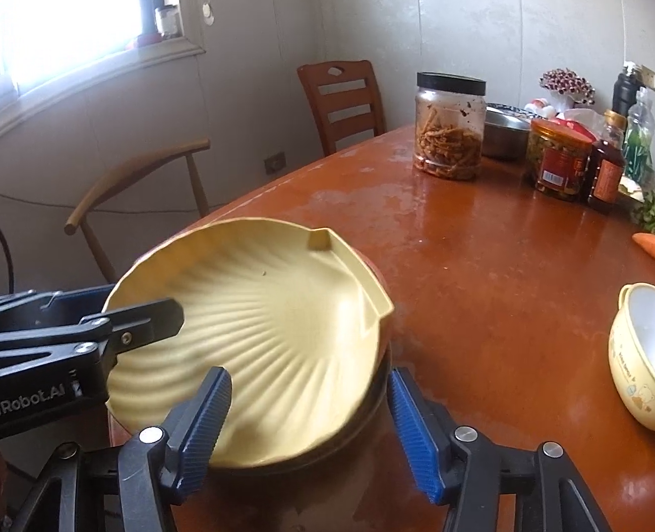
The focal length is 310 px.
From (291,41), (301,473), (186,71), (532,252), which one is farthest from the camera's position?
(291,41)

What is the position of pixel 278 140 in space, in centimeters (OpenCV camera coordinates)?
(-20.2, -53.9, 124.5)

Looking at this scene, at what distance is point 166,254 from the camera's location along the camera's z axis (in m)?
0.178

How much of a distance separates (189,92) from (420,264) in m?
0.980

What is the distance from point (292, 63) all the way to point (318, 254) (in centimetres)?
128.3

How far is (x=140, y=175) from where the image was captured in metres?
0.749

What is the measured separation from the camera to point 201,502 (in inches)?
4.36

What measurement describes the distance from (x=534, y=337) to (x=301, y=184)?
1.019ft

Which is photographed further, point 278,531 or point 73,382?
point 278,531

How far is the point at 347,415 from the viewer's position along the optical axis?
0.104 m

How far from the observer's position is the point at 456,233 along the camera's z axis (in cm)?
28.0

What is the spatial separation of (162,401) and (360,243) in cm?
20.4

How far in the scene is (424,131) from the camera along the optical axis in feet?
1.218

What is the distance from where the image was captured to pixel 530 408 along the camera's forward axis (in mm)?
139

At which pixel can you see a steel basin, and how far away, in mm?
(504, 131), 414 mm

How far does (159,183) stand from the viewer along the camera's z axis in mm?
852

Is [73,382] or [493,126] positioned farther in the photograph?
[493,126]

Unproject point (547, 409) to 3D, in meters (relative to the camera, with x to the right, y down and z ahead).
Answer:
(0.132, 0.081, 0.135)
